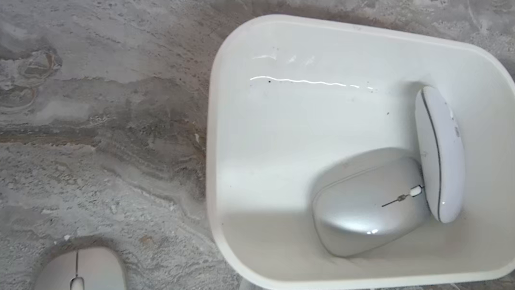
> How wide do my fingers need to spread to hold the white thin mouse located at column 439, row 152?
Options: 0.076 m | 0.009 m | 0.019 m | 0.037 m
0.037 m
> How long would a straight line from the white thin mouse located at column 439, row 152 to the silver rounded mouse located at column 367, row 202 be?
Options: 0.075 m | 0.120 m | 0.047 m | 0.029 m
0.075 m
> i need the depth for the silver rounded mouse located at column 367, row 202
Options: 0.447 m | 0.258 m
0.258 m
